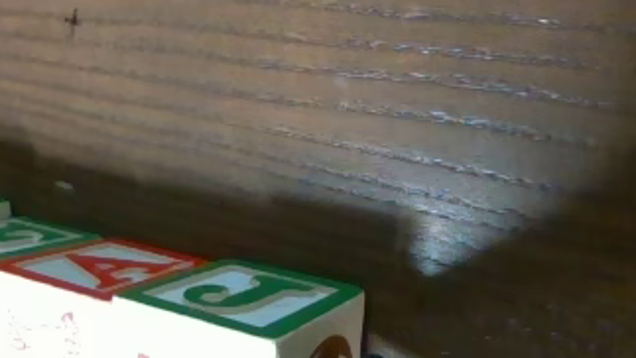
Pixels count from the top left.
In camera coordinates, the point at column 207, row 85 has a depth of 12.0 centimetres.
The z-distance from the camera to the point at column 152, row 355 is 8.9 centimetres.
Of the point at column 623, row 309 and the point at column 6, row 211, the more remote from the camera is the point at column 6, row 211.
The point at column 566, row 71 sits 9.0 centimetres from the camera.
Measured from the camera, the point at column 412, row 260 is 10.3 centimetres away.
